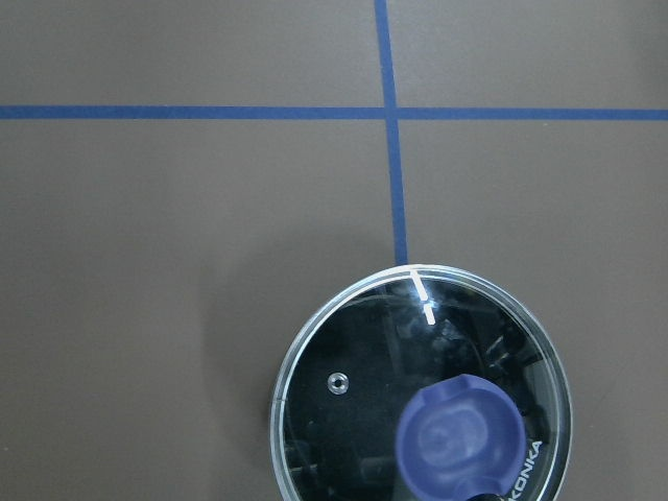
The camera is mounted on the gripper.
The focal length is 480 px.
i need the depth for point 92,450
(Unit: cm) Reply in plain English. Depth: 32.3 cm.
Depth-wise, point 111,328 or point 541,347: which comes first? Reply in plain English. Point 541,347 is closest.
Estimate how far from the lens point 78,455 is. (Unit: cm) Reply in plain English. 32.1 cm or so.
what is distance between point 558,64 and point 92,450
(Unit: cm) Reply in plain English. It's about 46.9 cm.
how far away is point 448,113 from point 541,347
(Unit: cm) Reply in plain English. Best guess: 20.1 cm.
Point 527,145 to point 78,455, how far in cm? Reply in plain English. approx 40.6 cm
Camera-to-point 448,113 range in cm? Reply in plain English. Depth: 39.3 cm.
